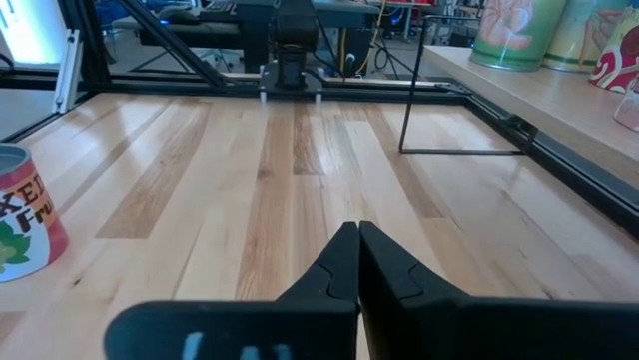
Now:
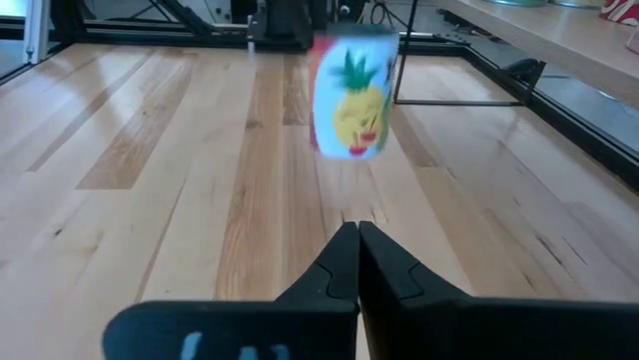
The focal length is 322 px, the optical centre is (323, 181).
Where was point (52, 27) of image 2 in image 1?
[81, 79]
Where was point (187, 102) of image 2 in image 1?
[202, 151]
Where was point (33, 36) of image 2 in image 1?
[64, 87]
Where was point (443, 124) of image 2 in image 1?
[447, 173]
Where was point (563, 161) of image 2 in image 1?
[567, 211]
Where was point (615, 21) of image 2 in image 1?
[604, 88]
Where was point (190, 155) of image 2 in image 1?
[204, 204]
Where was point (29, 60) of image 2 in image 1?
[57, 110]
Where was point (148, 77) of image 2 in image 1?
[166, 126]
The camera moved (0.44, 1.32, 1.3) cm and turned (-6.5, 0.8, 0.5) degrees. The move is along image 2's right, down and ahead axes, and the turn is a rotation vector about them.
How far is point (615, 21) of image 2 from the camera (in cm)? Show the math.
Match in image 1: (604, 88)
Lens distortion: small
Without the rotation = (604, 88) rotated by (6.5, -0.8, -0.5) degrees = (606, 46)
Shift in y = 46 − 21 = 25 px
Pixels from centre = 46 − 181 = -135 px
Depth = (focal length × move down − pixels from centre × move ahead) ÷ shift = (322 × 1.32 − (-135) × 1.3) ÷ 25 = (425.04 − (-175.5)) ÷ 25 = 600.54 ÷ 25 = 24.0 cm
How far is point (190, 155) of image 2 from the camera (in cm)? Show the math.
Match in image 1: (204, 204)
Lens distortion: small
Without the rotation = (204, 204) rotated by (6.5, -0.8, -0.5) degrees = (199, 169)
Shift in y = 169 − 155 = 14 px
Pixels from centre = 169 − 181 = -12 px
Depth = (focal length × move down − pixels from centre × move ahead) ÷ shift = (322 × 1.32 − (-12) × 1.3) ÷ 14 = (425.04 − (-15.6)) ÷ 14 = 440.64 ÷ 14 = 31.5 cm
